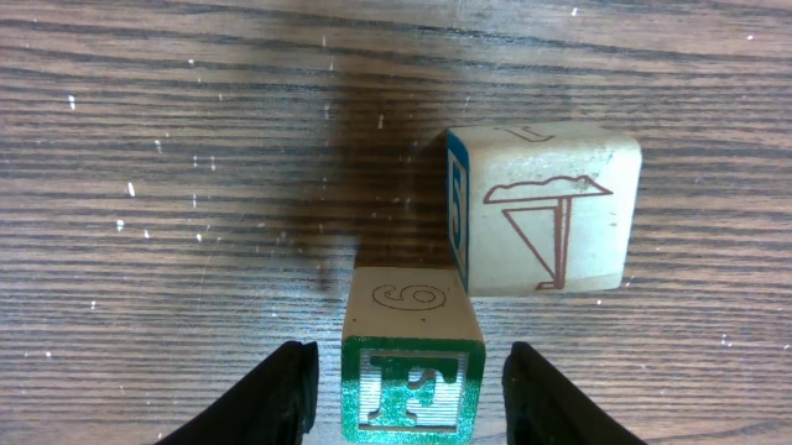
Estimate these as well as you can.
(1) Where is the red drawing seen at (562, 189) left-right relative to the gripper fingers, and how far, in centimetres?
Solution: 3.0 centimetres to the right
(2) What side-to-side motion aligns the claw with the green-faced cube seen at (413, 340), in centimetres?
Solution: 0.4 centimetres to the right
(3) Please report the distance between the lens and the green-faced cube seen at (413, 340). Report lengths in centimetres.
Solution: 8.2 centimetres
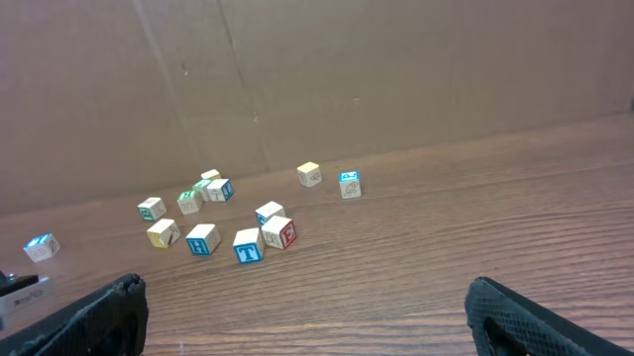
(4) Where is the blue-faced cube seen at (248, 242) left-right relative to the gripper fingers, and how far, in centimetres?
Solution: 8.3 centimetres to the left
(5) What side-to-side motion aligns the claw with the cream cube seen at (163, 232), in centimetres?
Solution: 22.2 centimetres to the left
(6) Please report the distance between the lens and the cream cube seen at (163, 232). Report lengths in centimetres.
Solution: 46.9 centimetres
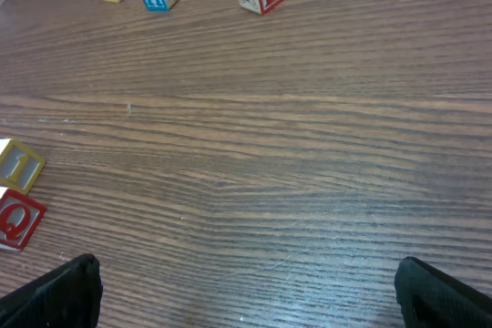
(7) Where is the white cube seen at (4, 213) left-right relative to the gripper fingers, and how far, in centimetres?
Solution: 14.5 centimetres to the left
(8) Please report the distance between the lens and the white cube seen at (4, 213). Report lengths in centimetres.
Solution: 16.9 centimetres
